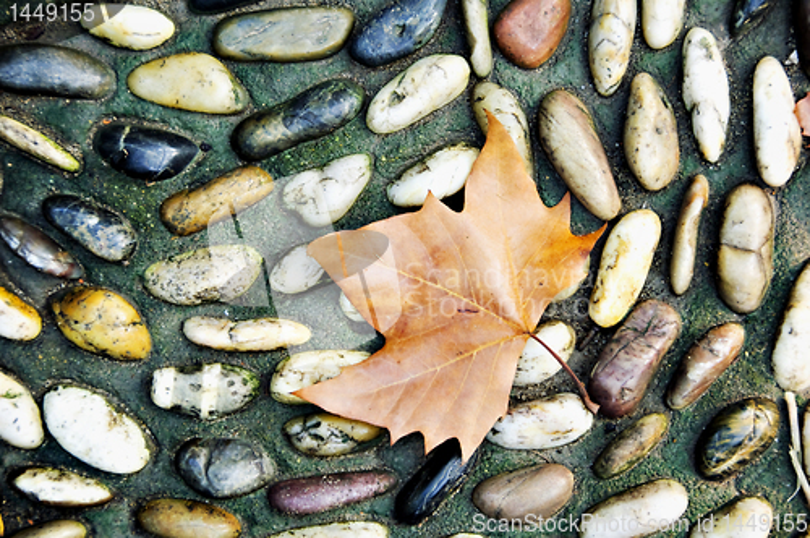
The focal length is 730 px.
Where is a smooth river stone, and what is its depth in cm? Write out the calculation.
Position in the image: (284, 34)
Edges: (214, 41), (350, 28)
Size in the image = √((350 − 214)² + (41 − 28)²) = 137 px
Actual size ≈ 5.9 cm
Depth = focal length × actual size ÷ size in the image = 730 × 5.9 ÷ 137 = 31.4 cm
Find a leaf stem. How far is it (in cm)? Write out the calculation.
Position in the image: (574, 376)
Edges: (533, 334), (598, 410)
Size in the image = √((598 − 533)² + (410 − 334)²) = 100 px
Actual size ≈ 4.4 cm
Depth = focal length × actual size ÷ size in the image = 730 × 4.4 ÷ 100 = 32.1 cm
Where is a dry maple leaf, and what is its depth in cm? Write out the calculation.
Position in the image: (451, 300)
Edges: (373, 423), (528, 177)
Size in the image = √((528 − 373)² + (423 − 177)²) = 291 px
Actual size ≈ 11.7 cm
Depth = focal length × actual size ÷ size in the image = 730 × 11.7 ÷ 291 = 29.4 cm
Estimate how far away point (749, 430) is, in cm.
32.4
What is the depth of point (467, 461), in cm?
31.8
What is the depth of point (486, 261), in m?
0.294
